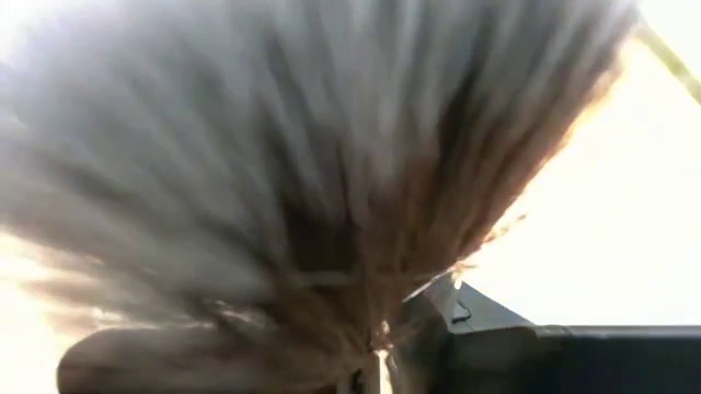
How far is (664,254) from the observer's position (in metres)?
0.309

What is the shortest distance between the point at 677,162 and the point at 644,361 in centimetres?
45.6

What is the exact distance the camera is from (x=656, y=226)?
0.321 metres

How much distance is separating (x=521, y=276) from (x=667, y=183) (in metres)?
0.214

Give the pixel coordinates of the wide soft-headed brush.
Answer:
(308,164)

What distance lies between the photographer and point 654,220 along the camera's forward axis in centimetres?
32.3

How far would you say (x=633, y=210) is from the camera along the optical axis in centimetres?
32.2

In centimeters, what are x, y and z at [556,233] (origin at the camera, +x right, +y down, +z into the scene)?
(17.1, 3.1, 29.1)

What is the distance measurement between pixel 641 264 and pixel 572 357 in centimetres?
34.9

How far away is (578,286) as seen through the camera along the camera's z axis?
0.276 meters

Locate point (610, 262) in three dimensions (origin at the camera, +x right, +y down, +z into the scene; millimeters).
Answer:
(216, 55, 292)

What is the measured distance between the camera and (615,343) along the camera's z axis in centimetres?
3.5

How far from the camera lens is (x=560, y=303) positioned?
26.5 centimetres

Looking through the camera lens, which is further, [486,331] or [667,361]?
[486,331]

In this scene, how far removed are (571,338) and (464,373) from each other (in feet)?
0.077

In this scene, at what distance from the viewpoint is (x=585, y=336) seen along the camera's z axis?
36mm
